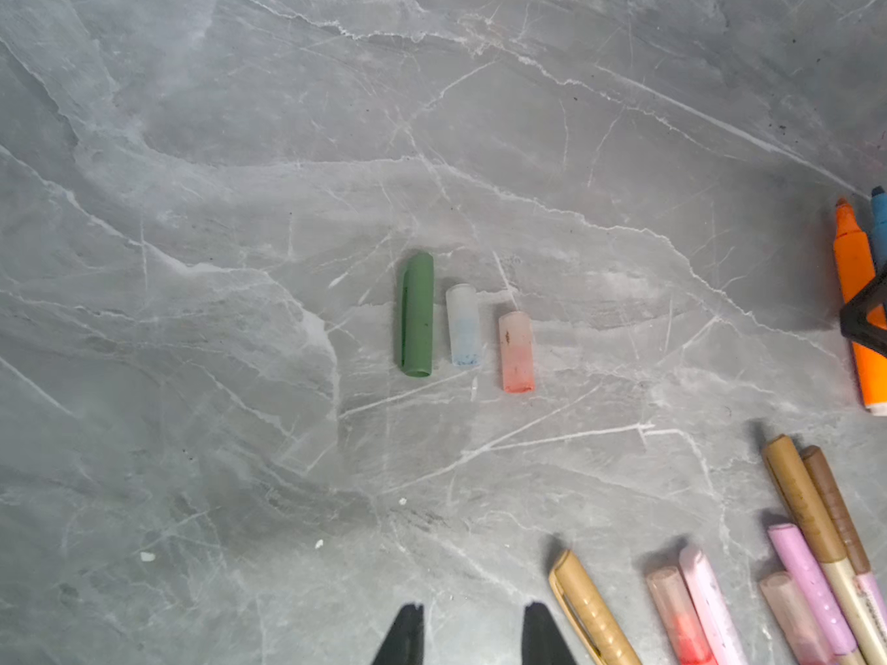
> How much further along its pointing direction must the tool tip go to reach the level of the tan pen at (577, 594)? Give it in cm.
It's 7.1 cm.
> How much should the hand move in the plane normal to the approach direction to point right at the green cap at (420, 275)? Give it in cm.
The gripper should go 2.5 cm left and 3.4 cm up.
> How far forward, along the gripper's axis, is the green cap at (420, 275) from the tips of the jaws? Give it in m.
Still 0.154 m.
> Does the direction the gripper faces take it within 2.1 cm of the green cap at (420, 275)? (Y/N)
N
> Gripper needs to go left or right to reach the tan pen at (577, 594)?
The tan pen at (577, 594)? right.
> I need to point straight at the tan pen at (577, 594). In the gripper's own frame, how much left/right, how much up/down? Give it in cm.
The alignment correction needed for the tan pen at (577, 594) in the end effector's frame is 4.6 cm right and 7.8 cm down.
